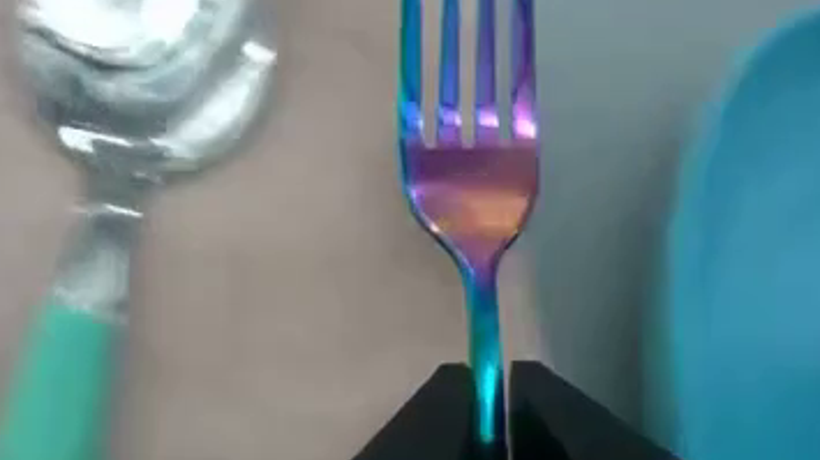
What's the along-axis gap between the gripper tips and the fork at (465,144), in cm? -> 2.6 centimetres
